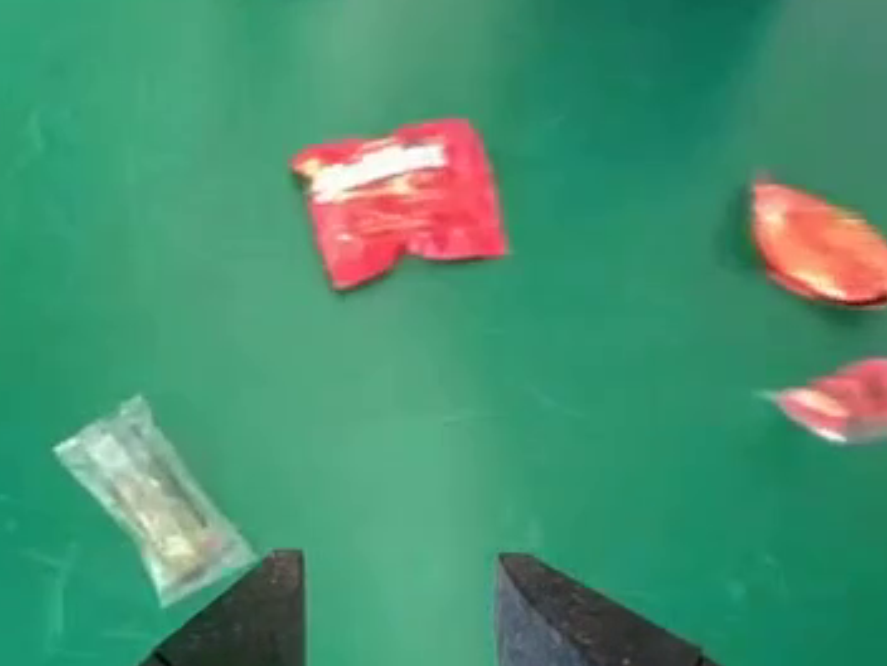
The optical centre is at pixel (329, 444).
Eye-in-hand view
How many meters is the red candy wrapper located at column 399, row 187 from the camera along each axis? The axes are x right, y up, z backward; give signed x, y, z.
(0.029, 0.107, -0.340)
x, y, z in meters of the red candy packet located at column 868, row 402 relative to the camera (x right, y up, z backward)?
(0.219, 0.017, -0.330)
